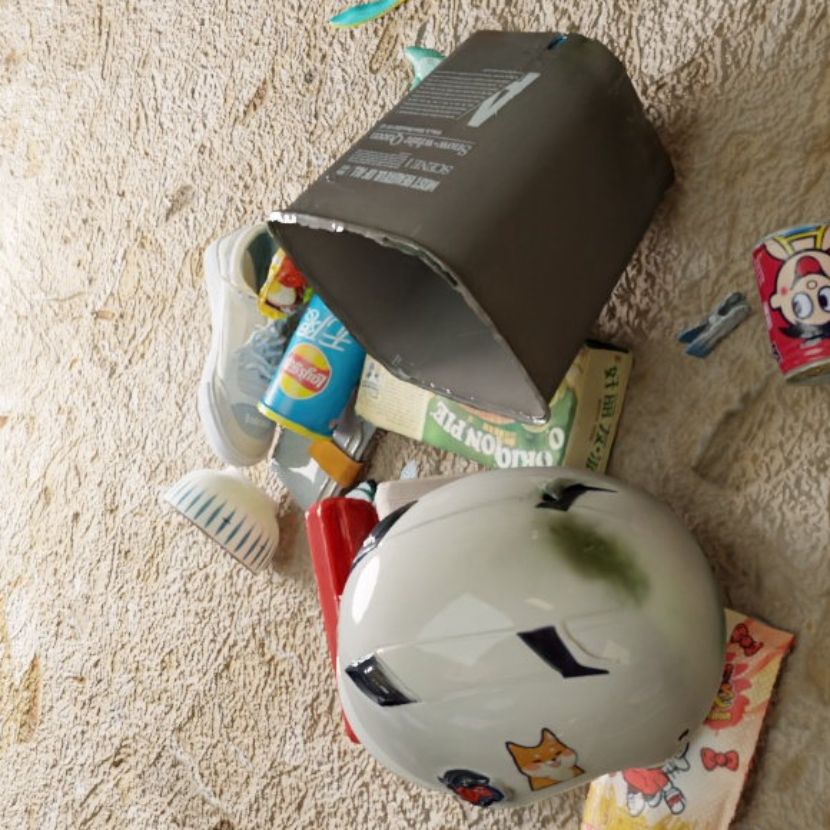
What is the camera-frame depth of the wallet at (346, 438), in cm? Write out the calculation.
Edge pixels: (275, 477), (382, 430)
Actual size across the line of sight ≈ 10.6 cm
Size in the image = √((382 − 275)² + (477 − 430)²) = 117 px
Focal length ≈ 1310 px
Depth = focal length × actual size / size in the image = 1310 × 10.6 / 117 = 118.7 cm
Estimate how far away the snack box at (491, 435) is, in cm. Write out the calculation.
Edge pixels: (358, 393), (623, 406)
Actual size across the line of sight ≈ 21.3 cm
Size in the image = √((623 − 358)² + (406 − 393)²) = 265 px
Depth = focal length × actual size / size in the image = 1310 × 21.3 / 265 = 105.3 cm
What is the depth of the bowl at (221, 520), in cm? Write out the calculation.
Edge pixels: (171, 486), (270, 566)
Actual size across the line of sight ≈ 12.0 cm
Size in the image = √((270 − 171)² + (566 − 486)²) = 127 px
Depth = focal length × actual size / size in the image = 1310 × 12.0 / 127 = 123.8 cm
